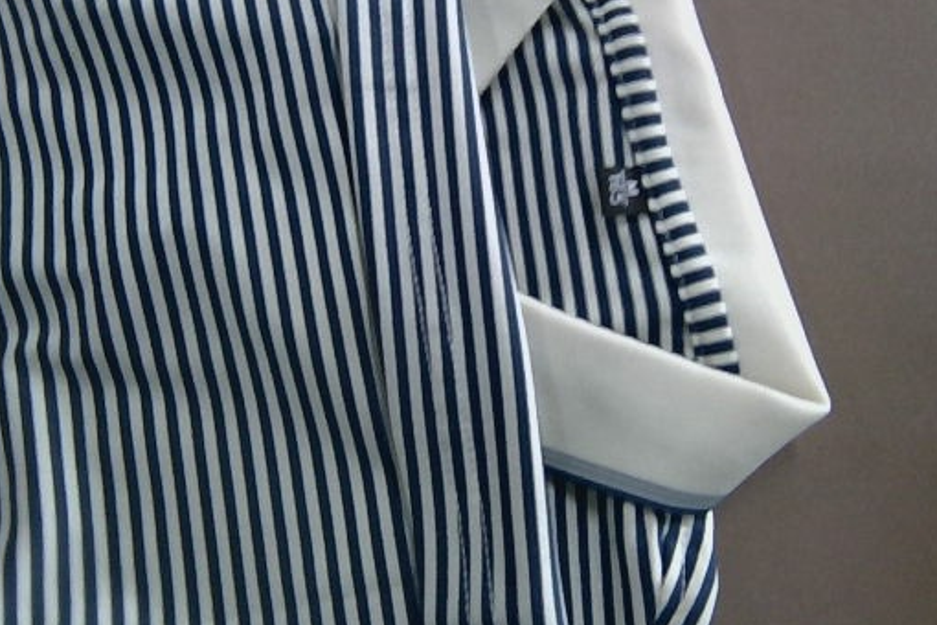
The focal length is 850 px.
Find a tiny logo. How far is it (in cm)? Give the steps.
Location: (623, 197)
Opposite edges: (622, 168), (622, 214)
Size in pixels = 214 - 168 = 46 px
Physical size ≈ 1.3 cm
Depth = focal length · physical size / size in pixels = 850 · 1.3 / 46 = 24.0 cm
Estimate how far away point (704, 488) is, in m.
0.218
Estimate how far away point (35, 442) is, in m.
0.222
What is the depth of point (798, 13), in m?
0.256
